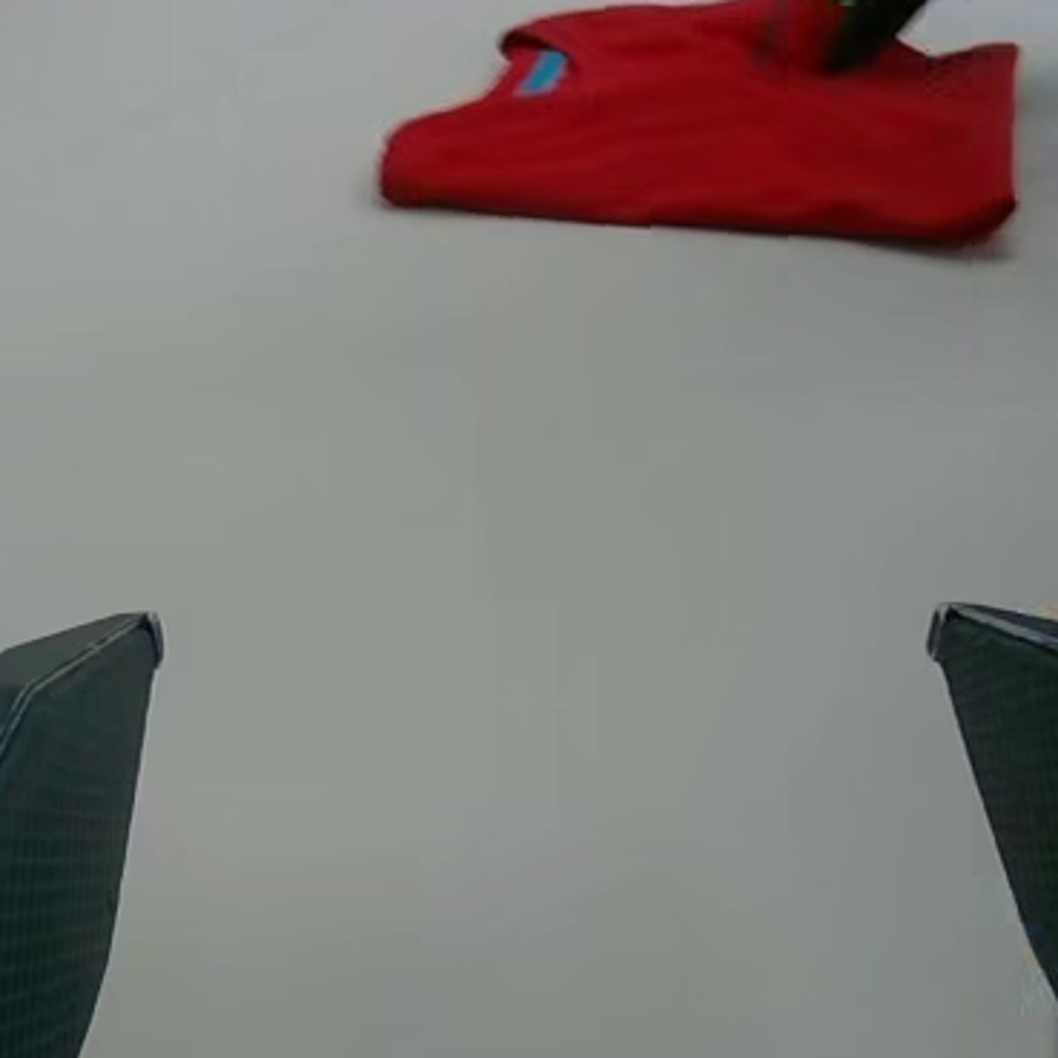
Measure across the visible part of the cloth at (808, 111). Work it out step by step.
True size ≈ 19.7 cm
Edge pixels: (490, 92), (1011, 124)
Size in pixels = √((1011 - 490)² + (124 - 92)²) = 522 px
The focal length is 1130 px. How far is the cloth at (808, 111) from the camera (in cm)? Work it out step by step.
Distance = focal length × true size / size in pixels = 1130 × 19.7 / 522 = 42.6 cm
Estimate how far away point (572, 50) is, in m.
0.477
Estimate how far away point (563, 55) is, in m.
0.477
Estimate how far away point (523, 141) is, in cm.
43.1
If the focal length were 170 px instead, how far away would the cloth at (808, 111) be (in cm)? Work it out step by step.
Distance = focal length × true size / size in pixels = 170 × 19.7 / 522 = 6.4 cm
